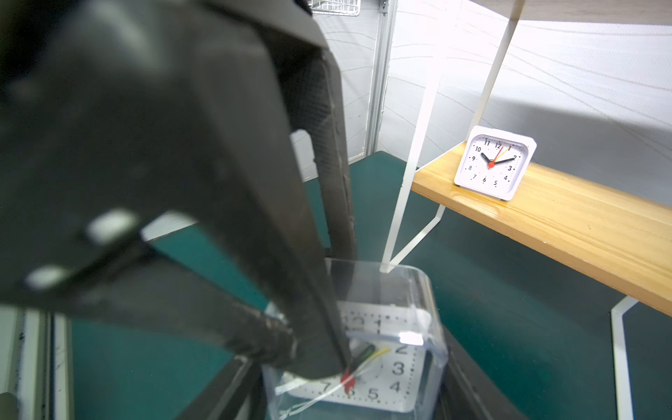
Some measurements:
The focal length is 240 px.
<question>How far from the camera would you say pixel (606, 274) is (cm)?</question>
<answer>19.5 centimetres</answer>
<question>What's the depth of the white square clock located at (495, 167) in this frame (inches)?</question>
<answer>9.5 inches</answer>
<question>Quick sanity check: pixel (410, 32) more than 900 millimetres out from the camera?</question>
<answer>No</answer>
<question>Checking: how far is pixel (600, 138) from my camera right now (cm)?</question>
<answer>41.4 centimetres</answer>
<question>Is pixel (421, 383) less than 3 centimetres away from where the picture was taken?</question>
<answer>No</answer>
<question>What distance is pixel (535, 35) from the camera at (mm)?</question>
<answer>429 millimetres</answer>
